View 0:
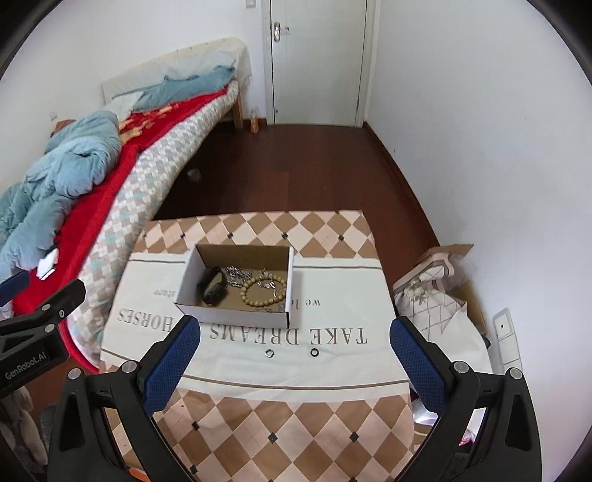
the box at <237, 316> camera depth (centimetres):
33
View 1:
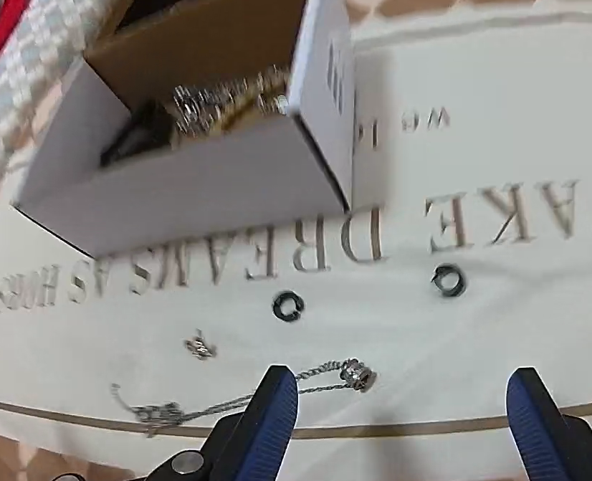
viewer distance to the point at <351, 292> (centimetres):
19
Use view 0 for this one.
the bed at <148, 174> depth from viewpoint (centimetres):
65
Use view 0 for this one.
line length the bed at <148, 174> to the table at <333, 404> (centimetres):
85
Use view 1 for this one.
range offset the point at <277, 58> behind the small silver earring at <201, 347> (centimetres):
6
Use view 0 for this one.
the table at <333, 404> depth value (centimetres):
29
